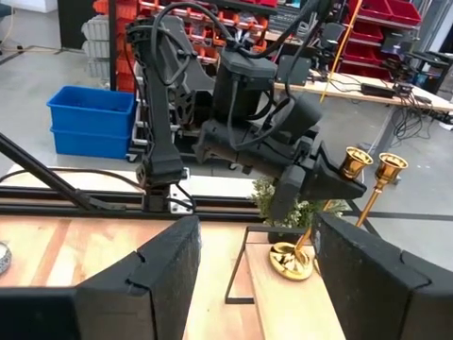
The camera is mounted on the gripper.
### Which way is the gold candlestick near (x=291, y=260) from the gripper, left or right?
right

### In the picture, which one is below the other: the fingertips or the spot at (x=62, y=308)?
the spot at (x=62, y=308)

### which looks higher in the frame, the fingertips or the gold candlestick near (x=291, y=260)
the fingertips

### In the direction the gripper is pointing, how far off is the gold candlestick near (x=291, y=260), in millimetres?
about 285 mm

